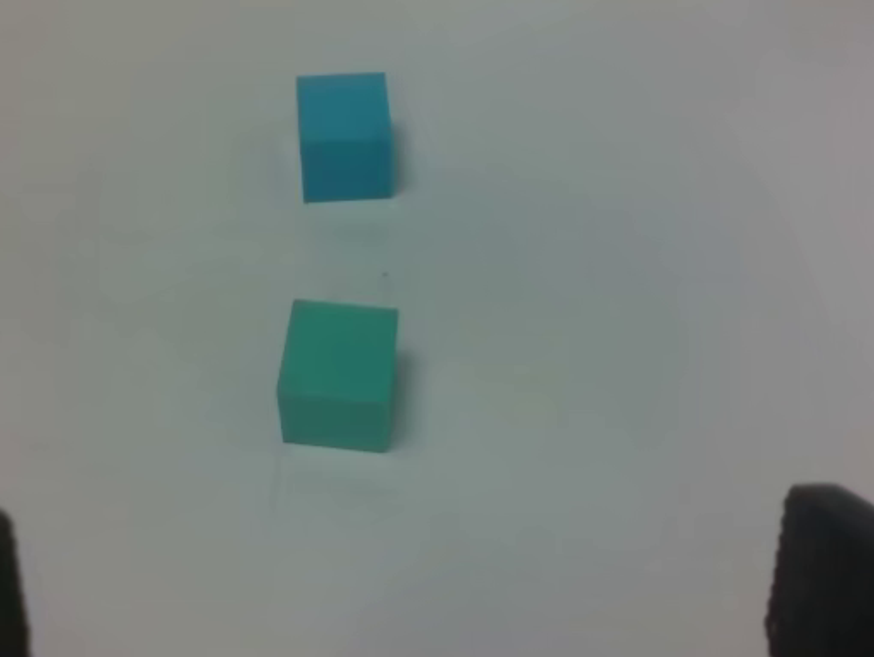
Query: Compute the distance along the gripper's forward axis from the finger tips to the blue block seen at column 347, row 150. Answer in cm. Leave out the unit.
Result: 32.8
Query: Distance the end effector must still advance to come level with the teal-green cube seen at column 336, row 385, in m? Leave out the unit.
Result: 0.222
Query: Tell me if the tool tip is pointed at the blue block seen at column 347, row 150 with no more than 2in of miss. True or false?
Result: True
